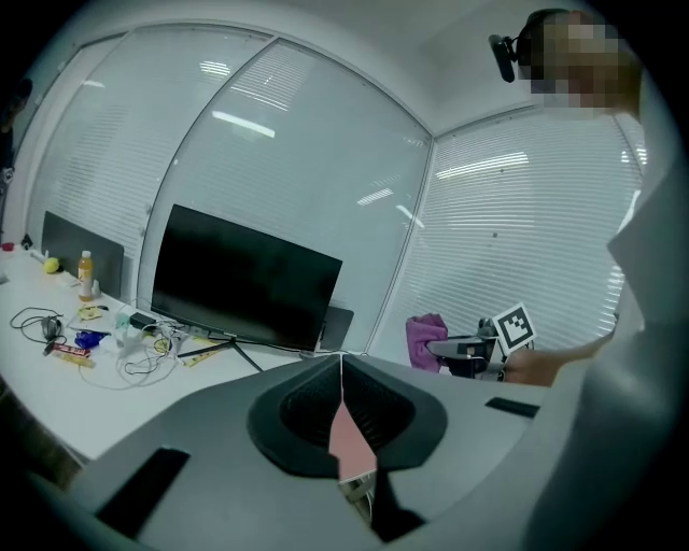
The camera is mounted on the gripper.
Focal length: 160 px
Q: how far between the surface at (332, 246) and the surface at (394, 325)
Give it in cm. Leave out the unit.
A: 57
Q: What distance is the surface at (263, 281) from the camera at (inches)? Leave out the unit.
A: 20
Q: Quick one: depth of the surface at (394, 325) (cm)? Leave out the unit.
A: 90
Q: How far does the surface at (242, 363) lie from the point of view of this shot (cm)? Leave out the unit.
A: 50
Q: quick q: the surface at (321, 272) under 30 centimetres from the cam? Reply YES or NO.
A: NO
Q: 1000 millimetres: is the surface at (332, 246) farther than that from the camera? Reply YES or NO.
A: NO
